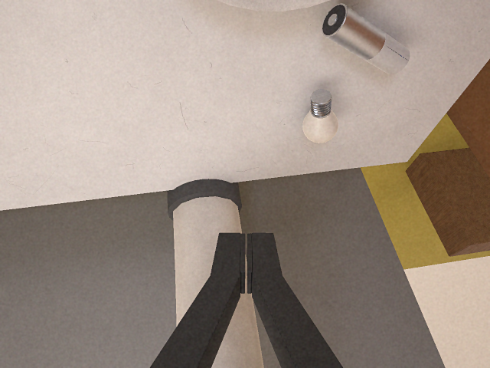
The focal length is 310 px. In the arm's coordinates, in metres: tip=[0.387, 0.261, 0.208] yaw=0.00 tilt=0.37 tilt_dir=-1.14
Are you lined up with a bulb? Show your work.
Bulb: pixel (320, 118)
Where the gripper would land: (213, 51)
Offset right in the picture ~ 0.081 m
Offset up in the picture ~ -0.056 m
Picture right, in the arm's axes = (cos(yaw), sin(yaw)) = (cos(0.00), sin(0.00)) = (1.000, 0.000)
Picture up, in the arm's axes = (-sin(yaw), cos(yaw)) = (0.000, 1.000)
Move = offset right * picture right + offset up * picture up = 0.081 * (1.000, 0.000) + (-0.056) * (0.000, 1.000) = (0.081, -0.056) m
Target = tip + move = (0.387, 0.261) + (0.081, -0.056) = (0.468, 0.205) m
Distance to move = sqrt(0.081**2 + (-0.056)**2) = 0.098 m
Lined up (within 0.02 m)? 0.098 >= 0.02, so no
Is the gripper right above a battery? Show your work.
Battery: pixel (364, 39)
Where the gripper would land: (213, 51)
Offset right in the picture ~ 0.098 m
Offset up in the picture ~ 0.012 m
Picture right, in the arm's axes = (cos(yaw), sin(yaw)) = (cos(0.00), sin(0.00)) = (1.000, 0.000)
Picture up, in the arm's axes = (-sin(yaw), cos(yaw)) = (0.000, 1.000)
Move = offset right * picture right + offset up * picture up = 0.098 * (1.000, 0.000) + 0.012 * (0.000, 1.000) = (0.098, 0.012) m
Target = tip + move = (0.387, 0.261) + (0.098, 0.012) = (0.485, 0.273) m
Distance to move = sqrt(0.098**2 + 0.012**2) = 0.099 m
Lined up (within 0.02 m)? 0.099 >= 0.02, so no
